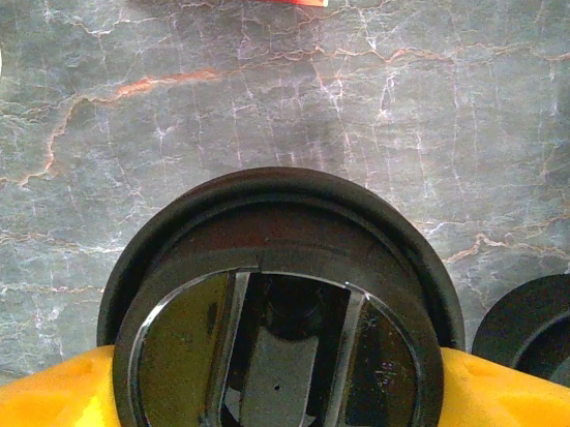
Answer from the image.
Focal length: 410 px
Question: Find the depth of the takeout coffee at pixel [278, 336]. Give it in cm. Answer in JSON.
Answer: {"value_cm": 8.4}

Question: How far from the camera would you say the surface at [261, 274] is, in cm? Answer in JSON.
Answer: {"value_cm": 8.2}

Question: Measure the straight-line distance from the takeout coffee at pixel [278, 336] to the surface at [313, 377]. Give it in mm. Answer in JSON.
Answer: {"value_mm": 12}

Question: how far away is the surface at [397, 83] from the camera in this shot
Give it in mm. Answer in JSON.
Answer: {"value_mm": 192}

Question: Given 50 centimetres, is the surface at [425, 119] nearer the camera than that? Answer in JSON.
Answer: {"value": true}

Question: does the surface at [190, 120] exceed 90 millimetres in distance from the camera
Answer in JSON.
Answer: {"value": true}

